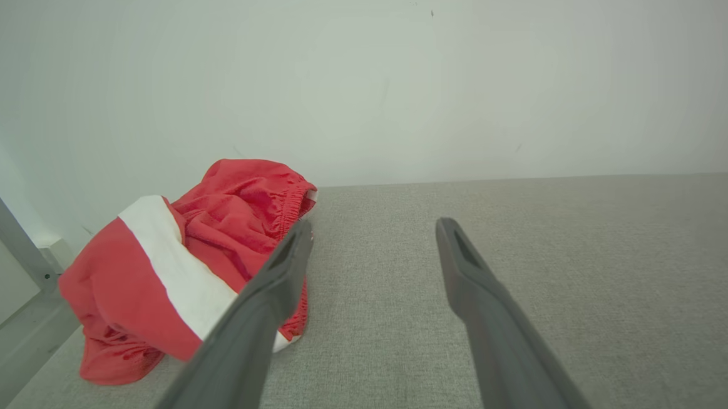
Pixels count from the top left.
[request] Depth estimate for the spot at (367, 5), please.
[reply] That's 52.1 centimeters.
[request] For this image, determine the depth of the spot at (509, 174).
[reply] 63.4 centimeters, roughly.
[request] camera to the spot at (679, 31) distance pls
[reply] 50.2 centimeters from the camera.
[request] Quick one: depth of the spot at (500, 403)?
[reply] Its depth is about 5.9 centimeters.
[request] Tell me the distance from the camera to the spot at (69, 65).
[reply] Somewhere near 58.4 centimeters.
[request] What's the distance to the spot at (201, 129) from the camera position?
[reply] About 63.0 centimeters from the camera.
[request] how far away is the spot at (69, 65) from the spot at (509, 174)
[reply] The distance is about 91.5 centimeters.
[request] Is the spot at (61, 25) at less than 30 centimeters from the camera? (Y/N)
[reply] N
